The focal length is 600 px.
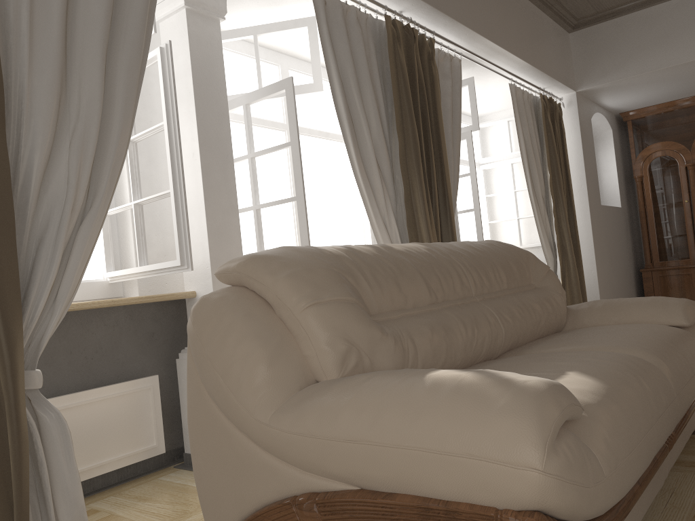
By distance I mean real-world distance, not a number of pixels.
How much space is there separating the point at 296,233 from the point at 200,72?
1361 mm

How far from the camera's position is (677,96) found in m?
6.22

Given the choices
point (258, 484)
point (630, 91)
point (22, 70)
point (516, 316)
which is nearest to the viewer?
point (258, 484)

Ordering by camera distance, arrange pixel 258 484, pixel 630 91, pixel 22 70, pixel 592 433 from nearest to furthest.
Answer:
pixel 592 433, pixel 258 484, pixel 22 70, pixel 630 91

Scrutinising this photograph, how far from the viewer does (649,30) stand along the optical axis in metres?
5.23

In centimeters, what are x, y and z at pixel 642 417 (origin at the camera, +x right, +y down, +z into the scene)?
(73, 39, 149)

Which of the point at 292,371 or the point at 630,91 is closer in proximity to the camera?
the point at 292,371

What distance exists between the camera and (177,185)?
2363 millimetres

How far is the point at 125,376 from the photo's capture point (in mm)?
2710

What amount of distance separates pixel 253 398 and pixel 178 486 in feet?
4.28

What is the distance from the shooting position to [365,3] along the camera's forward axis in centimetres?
335

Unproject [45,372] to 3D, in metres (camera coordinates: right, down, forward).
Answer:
(-1.22, 0.45, 2.44)

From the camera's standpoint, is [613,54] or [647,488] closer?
[647,488]

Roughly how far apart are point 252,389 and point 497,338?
3.28 ft

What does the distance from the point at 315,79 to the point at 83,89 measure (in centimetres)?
157

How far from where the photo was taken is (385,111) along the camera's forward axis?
3274 mm

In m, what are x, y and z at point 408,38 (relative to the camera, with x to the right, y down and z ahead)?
(0.35, -1.26, 3.42)

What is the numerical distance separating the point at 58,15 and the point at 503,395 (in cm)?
171

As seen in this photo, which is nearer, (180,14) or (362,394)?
(362,394)

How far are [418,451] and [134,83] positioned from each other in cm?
158

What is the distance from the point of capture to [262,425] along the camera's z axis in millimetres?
1401

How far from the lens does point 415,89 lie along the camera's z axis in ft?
11.2

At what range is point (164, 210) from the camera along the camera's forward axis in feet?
9.72
